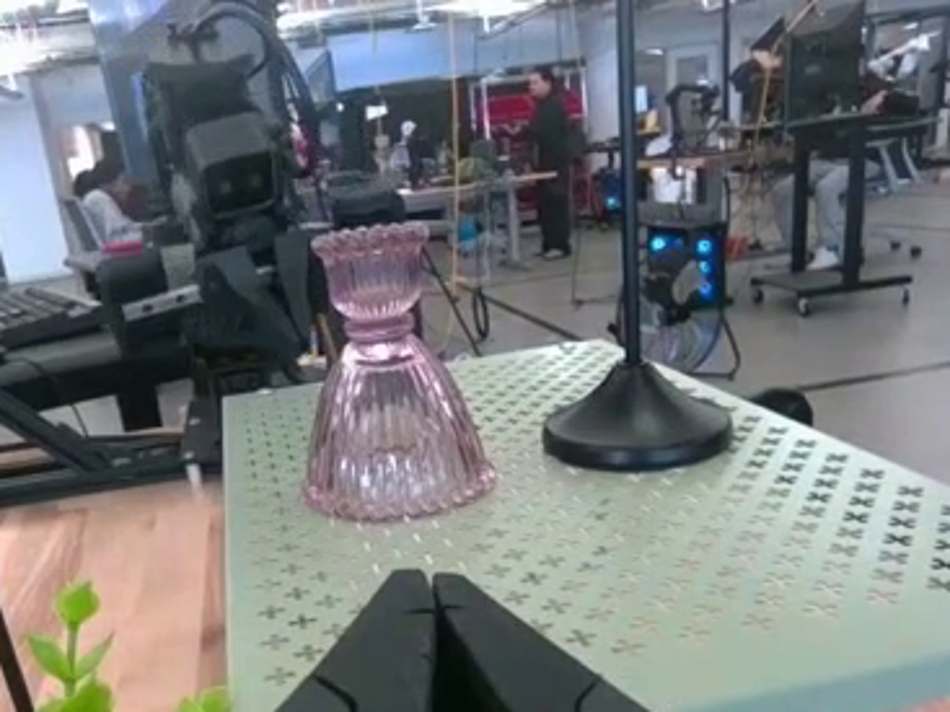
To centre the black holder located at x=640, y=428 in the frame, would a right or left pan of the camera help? right
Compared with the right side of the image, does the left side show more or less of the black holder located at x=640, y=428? less
